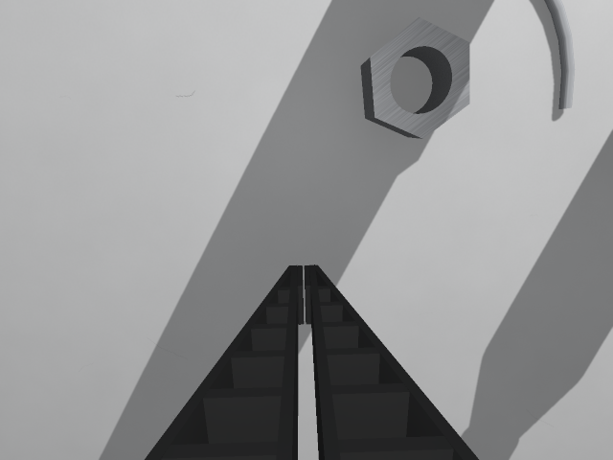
(1) fingertips—the nut distance?
Solution: about 10.8 centimetres
(2) What lateral offset do the fingertips have to make up to be aligned with the point at [215, 112]?
Solution: left by 3.9 centimetres
(3) So is the point at [125, 244] left of the fingers, or right of them?
Solution: left
(4) how far is the point at [35, 354] off the gripper centerline, left or right?
Solution: left by 14.7 centimetres
(5) How far should the end effector advance along its axis to be level with the point at [215, 112]?
Solution: about 1.9 centimetres
(6) If I want the jaws centered on the point at [35, 354] vertically in the wrist view, how far up or down do I go?
Solution: down by 5.0 centimetres
